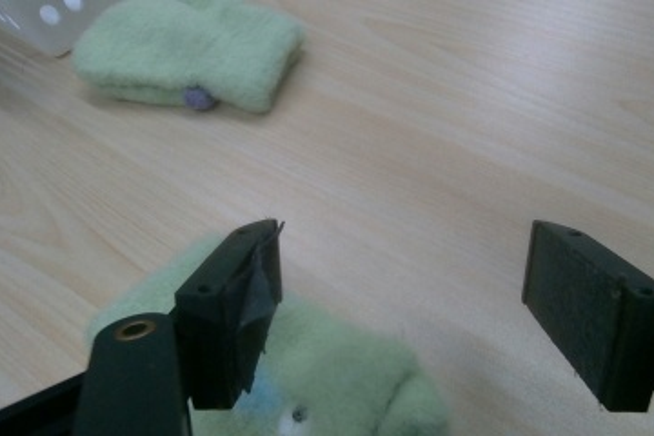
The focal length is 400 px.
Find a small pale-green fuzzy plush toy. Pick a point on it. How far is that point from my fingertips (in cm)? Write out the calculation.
Where the fingertips would meet: pixel (397, 241), depth: about 11.2 cm
Small pale-green fuzzy plush toy: pixel (195, 53), depth: about 20.2 cm
Forward = object depth - fingertip depth = 20.2 - 11.2 = 9.0 cm
Right of the fingertips: about -9.7 cm
Down from the fingertips: about -9.1 cm
Straight-line distance = sqrt(forward^2 + right^2 + down^2) = sqrt(9.0^2 + (-9.7)^2 + (-9.1)^2) = 16.1 cm
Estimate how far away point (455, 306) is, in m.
0.142
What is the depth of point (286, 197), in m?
0.173
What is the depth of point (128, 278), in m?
0.156
